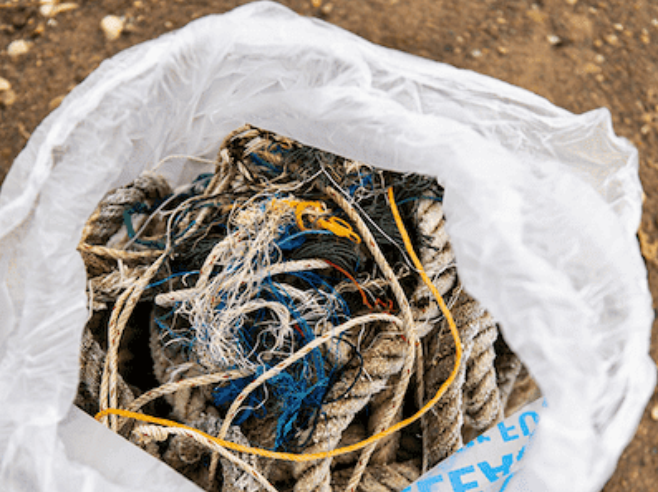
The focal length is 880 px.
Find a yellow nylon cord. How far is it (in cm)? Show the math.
Position in the image: (352, 446)
Opposite edges: (96, 419), (451, 320)
Size in the image = √((451 - 96)² + (419 - 320)²) = 369 px
Real size ≈ 23.0 cm
Depth = focal length · real size / size in the image = 880 · 23.0 / 369 = 54.9 cm
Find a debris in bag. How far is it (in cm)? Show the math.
Position in the image: (289, 332)
Opposite edges: (80, 249), (511, 411)
Size in the image = √((511 - 80)² + (411 - 249)²) = 460 px
Real size ≈ 31.2 cm
Depth = focal length · real size / size in the image = 880 · 31.2 / 460 = 59.7 cm
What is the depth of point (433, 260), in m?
0.592
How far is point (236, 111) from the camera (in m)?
0.623
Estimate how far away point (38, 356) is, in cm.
50.7
